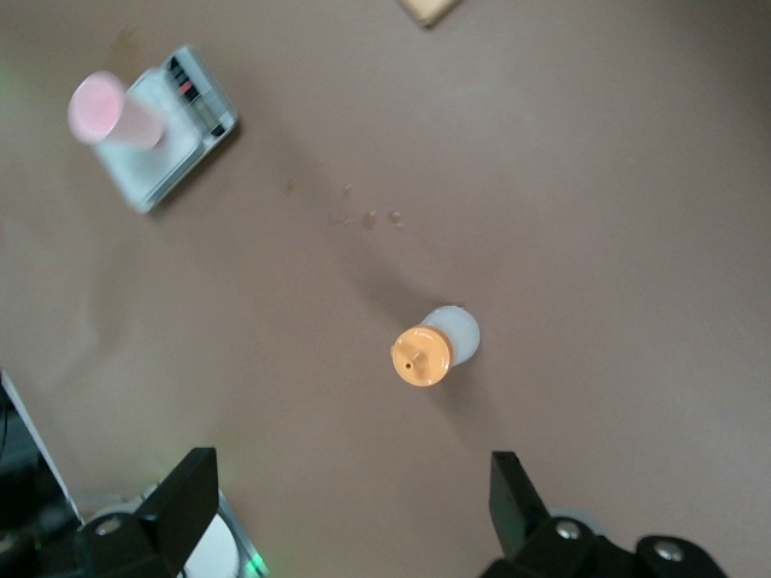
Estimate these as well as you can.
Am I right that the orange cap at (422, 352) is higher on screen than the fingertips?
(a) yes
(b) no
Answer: a
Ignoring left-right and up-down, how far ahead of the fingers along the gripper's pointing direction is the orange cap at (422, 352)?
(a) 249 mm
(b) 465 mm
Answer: a
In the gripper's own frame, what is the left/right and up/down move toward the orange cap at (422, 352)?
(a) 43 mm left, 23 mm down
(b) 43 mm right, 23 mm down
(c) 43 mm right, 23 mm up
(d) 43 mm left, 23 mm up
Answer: b
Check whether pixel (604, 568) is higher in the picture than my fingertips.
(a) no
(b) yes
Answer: a
